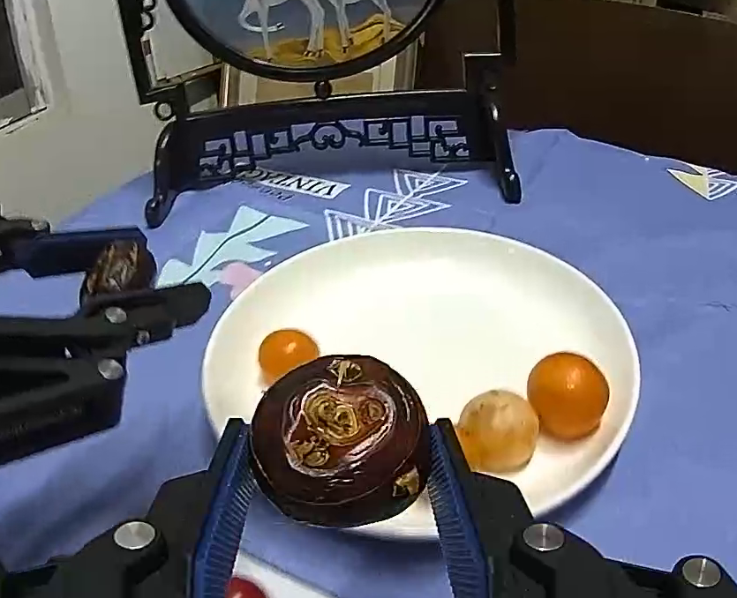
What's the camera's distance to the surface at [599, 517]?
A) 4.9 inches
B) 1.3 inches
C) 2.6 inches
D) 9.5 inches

D

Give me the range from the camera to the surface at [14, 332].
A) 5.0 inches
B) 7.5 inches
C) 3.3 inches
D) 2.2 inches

A

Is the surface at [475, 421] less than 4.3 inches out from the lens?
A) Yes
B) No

B

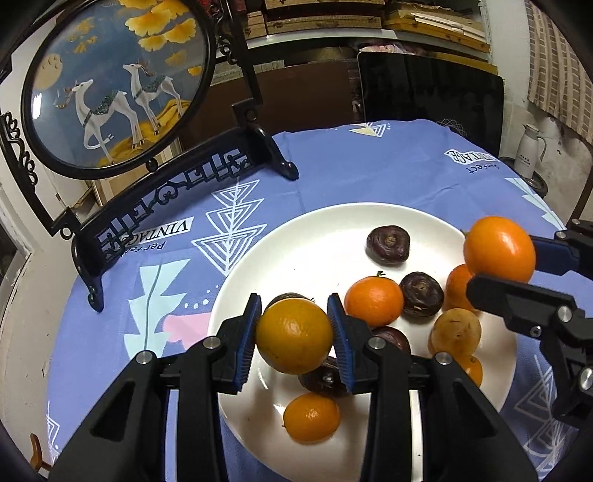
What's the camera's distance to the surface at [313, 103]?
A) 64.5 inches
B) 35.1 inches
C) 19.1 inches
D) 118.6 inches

B

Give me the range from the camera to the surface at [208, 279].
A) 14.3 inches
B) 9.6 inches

B

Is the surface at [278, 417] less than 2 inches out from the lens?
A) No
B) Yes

A

